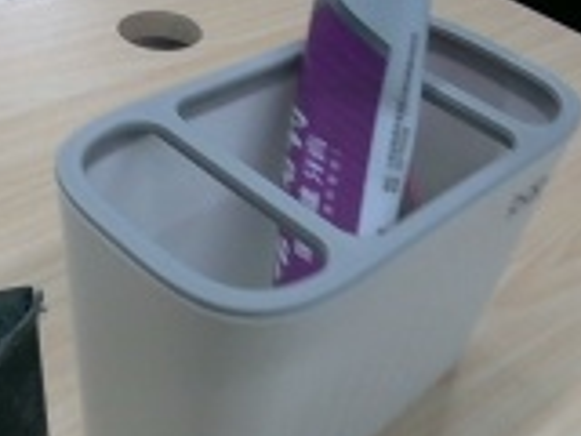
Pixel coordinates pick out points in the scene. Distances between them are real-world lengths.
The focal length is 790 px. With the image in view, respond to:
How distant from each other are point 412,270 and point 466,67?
0.319ft

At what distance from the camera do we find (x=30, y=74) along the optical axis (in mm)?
419

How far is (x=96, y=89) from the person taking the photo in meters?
0.416

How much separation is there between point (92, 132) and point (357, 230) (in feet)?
0.275

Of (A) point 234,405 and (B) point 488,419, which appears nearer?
(A) point 234,405

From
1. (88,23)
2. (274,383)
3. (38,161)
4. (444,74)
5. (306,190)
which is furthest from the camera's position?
(88,23)

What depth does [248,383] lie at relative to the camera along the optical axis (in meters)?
0.171

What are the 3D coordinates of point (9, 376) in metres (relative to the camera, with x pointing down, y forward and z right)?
(0.018, 0.086, -0.031)

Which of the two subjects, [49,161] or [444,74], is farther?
[49,161]

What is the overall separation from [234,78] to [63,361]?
0.409ft

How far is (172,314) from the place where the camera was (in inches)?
6.38

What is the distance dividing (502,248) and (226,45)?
10.86 inches

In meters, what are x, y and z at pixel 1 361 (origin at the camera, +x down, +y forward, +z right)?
(0.015, 0.083, -0.031)

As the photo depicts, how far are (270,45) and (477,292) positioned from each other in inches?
10.76

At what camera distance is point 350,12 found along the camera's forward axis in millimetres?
216

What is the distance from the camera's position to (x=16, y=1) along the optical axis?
47.6 centimetres

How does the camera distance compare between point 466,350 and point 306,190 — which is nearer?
point 306,190

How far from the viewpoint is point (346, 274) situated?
0.163 m

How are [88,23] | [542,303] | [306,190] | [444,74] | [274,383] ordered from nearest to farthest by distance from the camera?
[274,383]
[306,190]
[444,74]
[542,303]
[88,23]

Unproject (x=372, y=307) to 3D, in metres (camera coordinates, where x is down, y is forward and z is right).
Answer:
(0.021, 0.186, 0.019)

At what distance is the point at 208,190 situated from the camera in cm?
21.2

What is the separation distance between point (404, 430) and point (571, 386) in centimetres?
7.5

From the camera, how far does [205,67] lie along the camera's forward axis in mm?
451
